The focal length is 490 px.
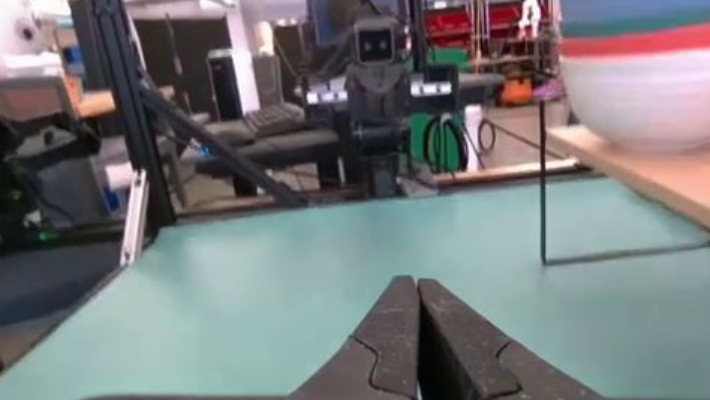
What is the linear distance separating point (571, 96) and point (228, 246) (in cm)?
49.8

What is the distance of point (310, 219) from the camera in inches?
30.37

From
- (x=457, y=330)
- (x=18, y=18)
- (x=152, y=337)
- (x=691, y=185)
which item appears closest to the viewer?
(x=457, y=330)

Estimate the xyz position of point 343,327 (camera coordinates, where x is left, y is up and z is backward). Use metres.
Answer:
(0.010, -0.121, -0.454)

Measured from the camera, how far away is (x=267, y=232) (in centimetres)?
73.3

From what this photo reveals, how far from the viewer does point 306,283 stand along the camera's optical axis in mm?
552

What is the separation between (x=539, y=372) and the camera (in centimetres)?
6.2

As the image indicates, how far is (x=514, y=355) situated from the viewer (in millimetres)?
67

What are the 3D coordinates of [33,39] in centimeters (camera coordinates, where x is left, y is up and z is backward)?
(263.2, 131.3, -402.8)

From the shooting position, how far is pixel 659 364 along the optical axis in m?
0.35

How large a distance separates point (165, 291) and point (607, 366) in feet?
1.56

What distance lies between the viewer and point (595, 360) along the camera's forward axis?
14.28 inches

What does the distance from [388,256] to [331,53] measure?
272 millimetres

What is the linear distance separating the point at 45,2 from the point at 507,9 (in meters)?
3.97

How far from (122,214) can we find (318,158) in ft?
1.64

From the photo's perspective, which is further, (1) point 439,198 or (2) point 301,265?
(1) point 439,198

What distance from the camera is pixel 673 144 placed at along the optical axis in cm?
34.7

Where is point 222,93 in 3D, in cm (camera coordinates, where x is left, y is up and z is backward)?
(55.3, 44.4, -204.5)

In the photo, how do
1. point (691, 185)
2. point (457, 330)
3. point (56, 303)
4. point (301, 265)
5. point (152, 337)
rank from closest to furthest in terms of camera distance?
point (457, 330), point (691, 185), point (152, 337), point (301, 265), point (56, 303)

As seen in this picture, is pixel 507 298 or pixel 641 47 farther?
pixel 507 298

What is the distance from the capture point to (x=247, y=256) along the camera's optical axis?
65.2cm

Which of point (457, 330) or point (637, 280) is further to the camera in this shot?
point (637, 280)

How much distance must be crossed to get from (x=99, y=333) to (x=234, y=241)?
0.24 meters
